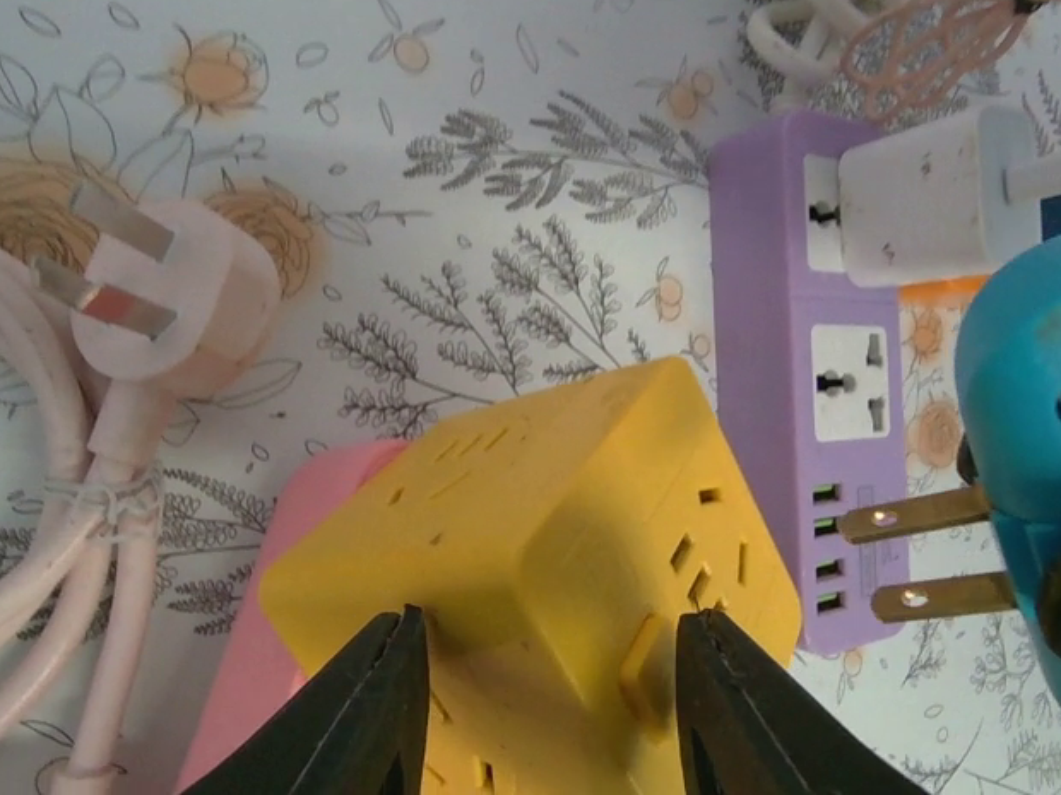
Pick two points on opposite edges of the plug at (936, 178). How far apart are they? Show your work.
Actual size ≈ 4.1 cm
Edge pixels: (929, 124), (949, 276)
Size in the image = √((949 − 929)² + (276 − 124)²) = 153 px
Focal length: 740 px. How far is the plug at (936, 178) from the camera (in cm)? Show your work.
Depth = focal length × actual size / size in the image = 740 × 4.1 / 153 = 19.8 cm
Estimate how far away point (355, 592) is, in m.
0.102
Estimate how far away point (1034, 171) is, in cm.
18.2
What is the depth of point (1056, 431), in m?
0.071
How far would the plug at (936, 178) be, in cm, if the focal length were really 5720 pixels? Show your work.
Depth = focal length × actual size / size in the image = 5720 × 4.1 / 153 = 153.3 cm
